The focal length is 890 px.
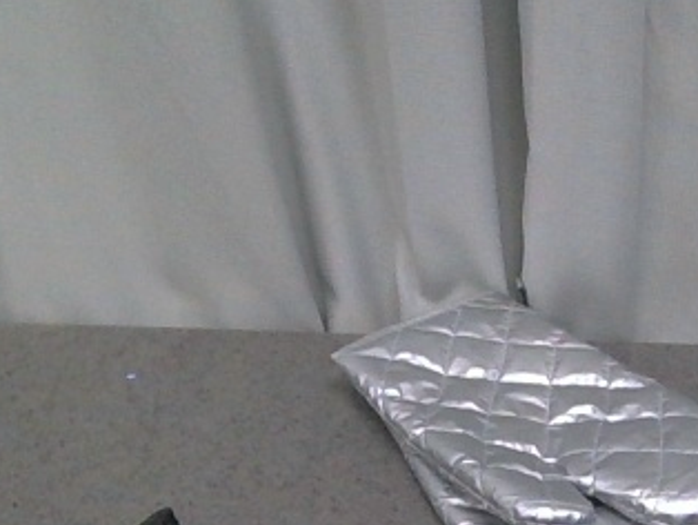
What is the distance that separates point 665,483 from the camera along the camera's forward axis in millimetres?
450

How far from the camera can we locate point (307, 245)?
681mm

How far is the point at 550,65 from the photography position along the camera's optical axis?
0.562 m

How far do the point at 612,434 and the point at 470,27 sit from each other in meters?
0.270

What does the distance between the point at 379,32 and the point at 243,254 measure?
19.5cm

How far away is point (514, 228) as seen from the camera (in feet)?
2.122

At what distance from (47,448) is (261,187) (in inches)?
8.86

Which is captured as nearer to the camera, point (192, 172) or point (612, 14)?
point (612, 14)

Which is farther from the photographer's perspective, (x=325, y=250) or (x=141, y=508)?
(x=325, y=250)

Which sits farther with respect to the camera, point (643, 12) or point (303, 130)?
point (303, 130)

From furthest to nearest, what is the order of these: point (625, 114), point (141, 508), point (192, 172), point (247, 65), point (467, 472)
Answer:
1. point (192, 172)
2. point (247, 65)
3. point (625, 114)
4. point (141, 508)
5. point (467, 472)

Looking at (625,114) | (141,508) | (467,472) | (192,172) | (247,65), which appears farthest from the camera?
(192,172)

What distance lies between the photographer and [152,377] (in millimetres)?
661

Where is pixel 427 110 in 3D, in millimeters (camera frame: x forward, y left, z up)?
(599, -53, 99)

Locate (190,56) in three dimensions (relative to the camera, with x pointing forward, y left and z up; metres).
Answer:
(0.616, 0.101, 0.132)

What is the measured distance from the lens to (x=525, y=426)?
20.91 inches

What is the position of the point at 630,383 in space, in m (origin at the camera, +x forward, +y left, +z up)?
(0.549, -0.180, -0.077)

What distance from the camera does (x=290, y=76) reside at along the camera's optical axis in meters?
0.627

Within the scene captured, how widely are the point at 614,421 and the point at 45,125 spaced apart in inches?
17.23

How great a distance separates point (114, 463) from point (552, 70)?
0.369 meters

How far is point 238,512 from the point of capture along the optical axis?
52.0 cm

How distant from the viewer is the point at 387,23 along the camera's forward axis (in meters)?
0.575

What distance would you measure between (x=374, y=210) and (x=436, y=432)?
207 millimetres
